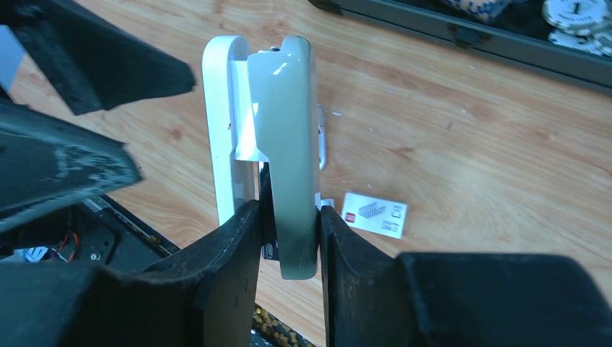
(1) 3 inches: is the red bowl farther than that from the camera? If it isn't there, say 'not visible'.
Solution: not visible
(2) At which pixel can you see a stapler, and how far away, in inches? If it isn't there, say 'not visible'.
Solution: x=286, y=130, 4.3 inches
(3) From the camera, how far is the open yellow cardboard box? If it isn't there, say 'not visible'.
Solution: not visible
